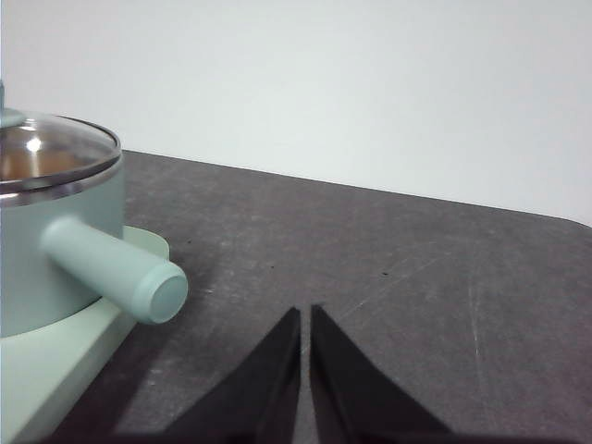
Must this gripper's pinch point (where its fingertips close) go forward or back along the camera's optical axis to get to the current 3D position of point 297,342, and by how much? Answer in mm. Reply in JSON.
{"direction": "back", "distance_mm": 20}

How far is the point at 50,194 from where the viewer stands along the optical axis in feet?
0.732

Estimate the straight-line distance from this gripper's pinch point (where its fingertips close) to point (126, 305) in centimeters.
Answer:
11.6

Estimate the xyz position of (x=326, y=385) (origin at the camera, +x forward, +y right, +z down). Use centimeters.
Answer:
(9.1, 0.5, 3.6)

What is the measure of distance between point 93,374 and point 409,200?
564mm

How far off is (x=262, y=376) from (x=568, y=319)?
459mm

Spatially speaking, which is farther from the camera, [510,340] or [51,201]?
[510,340]

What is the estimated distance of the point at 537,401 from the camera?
32.3cm

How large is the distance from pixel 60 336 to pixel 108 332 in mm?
26

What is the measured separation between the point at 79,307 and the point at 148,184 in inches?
14.93

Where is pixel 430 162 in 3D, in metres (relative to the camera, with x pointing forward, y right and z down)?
(0.709, 0.216, -0.099)

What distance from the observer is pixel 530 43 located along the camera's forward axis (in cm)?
62.2

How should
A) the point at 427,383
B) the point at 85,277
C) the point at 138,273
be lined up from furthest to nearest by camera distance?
the point at 427,383 → the point at 85,277 → the point at 138,273

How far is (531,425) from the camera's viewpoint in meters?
0.301

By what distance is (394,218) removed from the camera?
62.4 cm

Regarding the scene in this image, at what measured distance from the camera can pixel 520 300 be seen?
18.06 inches

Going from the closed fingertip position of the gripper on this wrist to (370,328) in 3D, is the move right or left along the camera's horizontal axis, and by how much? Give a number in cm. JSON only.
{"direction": "right", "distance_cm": 6.0}

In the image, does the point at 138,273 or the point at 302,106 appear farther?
the point at 302,106

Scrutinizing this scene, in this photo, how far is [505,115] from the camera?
0.667 meters

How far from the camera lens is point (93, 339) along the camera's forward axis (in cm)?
24.6

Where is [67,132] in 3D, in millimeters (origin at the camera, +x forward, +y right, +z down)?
(312, -176, -65)

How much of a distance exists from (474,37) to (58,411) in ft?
2.210

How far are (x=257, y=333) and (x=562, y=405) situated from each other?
24.6 cm

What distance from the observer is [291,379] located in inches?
3.90

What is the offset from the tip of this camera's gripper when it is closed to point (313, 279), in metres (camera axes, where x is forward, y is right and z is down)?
(0.315, 0.009, 0.033)

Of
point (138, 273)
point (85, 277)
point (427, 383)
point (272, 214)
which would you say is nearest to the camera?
point (138, 273)

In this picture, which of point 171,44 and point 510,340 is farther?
point 171,44
